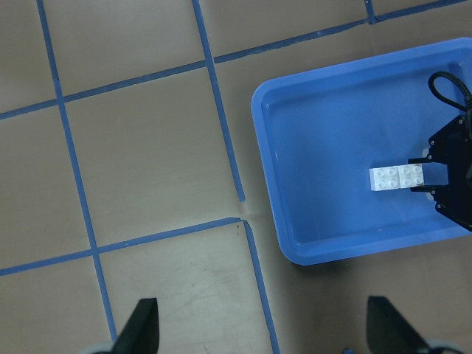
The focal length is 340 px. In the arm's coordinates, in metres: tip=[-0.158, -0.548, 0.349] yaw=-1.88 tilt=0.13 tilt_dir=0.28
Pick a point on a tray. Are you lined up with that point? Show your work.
Tray: at (265, 147)
Where the gripper would land: (263, 216)
Offset right in the image: about 0.005 m
Offset up in the image: about 0.100 m
Image right, in the arm's axes = (cos(yaw), sin(yaw)) = (cos(-1.88), sin(-1.88)) = (-0.304, -0.953)
Image up, in the arm's axes = (-sin(yaw), cos(yaw)) = (0.953, -0.304)
Move = offset right * image right + offset up * image up = 0.005 * (-0.304, -0.953) + 0.100 * (0.953, -0.304) = (0.094, -0.035) m
Goal = tip + move = (-0.158, -0.548) + (0.094, -0.035) = (-0.064, -0.583) m
Length of the move = sqrt(0.094^2 + (-0.035)^2) = 0.100 m
Lined up (within 0.02 m)? 0.100 >= 0.02, so no
